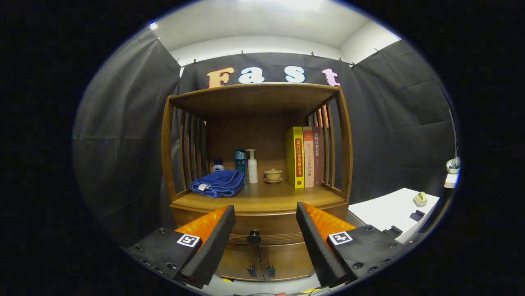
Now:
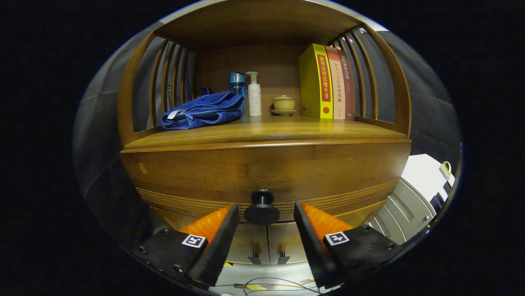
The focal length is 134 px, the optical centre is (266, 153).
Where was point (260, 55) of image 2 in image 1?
[256, 132]
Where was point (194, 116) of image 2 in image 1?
[217, 191]
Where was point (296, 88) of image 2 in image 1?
[283, 160]
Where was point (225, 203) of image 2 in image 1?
[238, 238]
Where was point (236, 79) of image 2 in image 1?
[239, 157]
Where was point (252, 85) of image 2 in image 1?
[250, 160]
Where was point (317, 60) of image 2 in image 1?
[295, 144]
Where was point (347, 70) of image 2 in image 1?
[317, 147]
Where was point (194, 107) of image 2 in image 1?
[215, 184]
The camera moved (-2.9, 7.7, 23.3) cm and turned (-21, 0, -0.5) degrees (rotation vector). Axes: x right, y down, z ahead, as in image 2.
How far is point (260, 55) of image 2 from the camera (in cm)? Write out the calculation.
Match in image 1: (256, 132)
Lens distortion: too large to triangulate
Depth ≈ 42.2 cm
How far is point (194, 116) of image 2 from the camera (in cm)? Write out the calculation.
Match in image 1: (217, 191)
Lens distortion: too large to triangulate
Depth ≈ 24.8 cm
